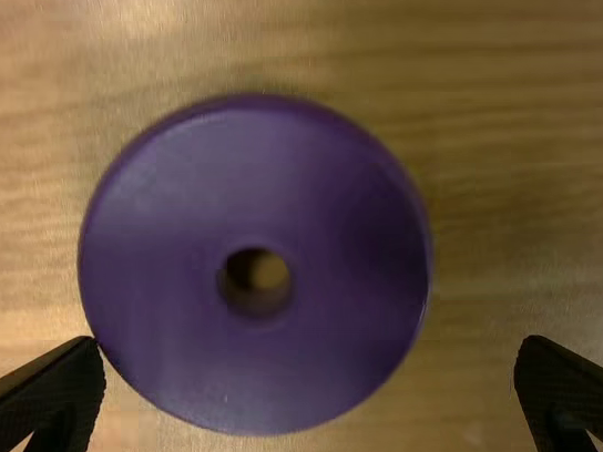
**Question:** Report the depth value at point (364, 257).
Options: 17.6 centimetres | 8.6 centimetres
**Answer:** 8.6 centimetres

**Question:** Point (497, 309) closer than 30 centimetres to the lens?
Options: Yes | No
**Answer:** Yes

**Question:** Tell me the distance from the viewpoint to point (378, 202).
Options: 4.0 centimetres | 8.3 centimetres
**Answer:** 8.3 centimetres

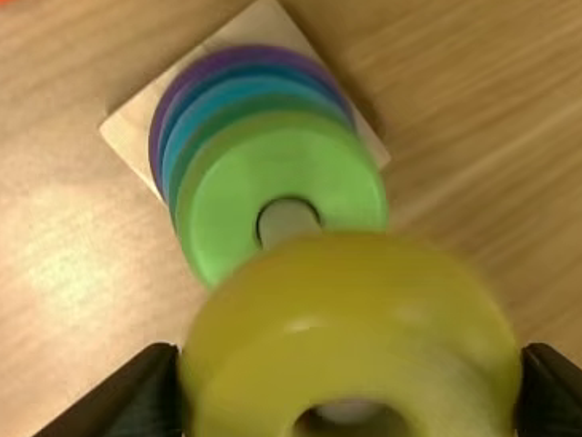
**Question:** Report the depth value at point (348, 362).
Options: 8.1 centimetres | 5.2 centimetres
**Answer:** 8.1 centimetres

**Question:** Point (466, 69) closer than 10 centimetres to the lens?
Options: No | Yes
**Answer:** No

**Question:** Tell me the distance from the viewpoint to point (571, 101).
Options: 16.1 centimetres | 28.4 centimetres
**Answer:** 28.4 centimetres

